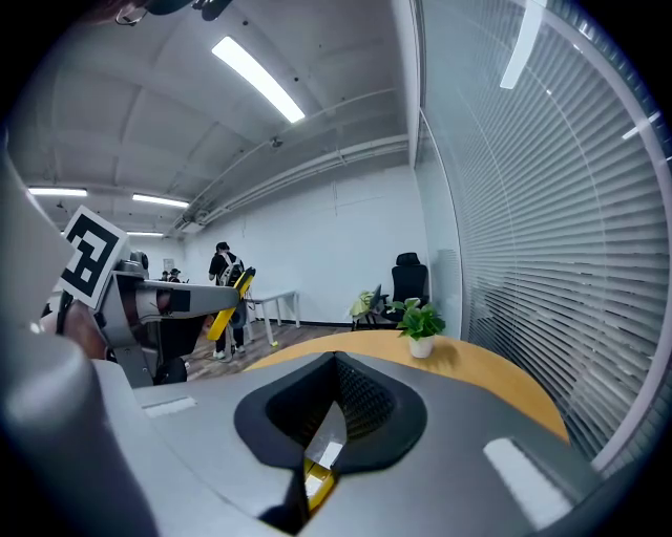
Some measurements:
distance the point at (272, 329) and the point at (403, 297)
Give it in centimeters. 248 cm
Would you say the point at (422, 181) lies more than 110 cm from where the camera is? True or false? true
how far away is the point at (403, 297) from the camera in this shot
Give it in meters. 2.11 m
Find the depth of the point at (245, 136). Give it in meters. 2.13 m
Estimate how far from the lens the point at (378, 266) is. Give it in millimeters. 2483 mm
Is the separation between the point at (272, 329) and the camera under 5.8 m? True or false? true
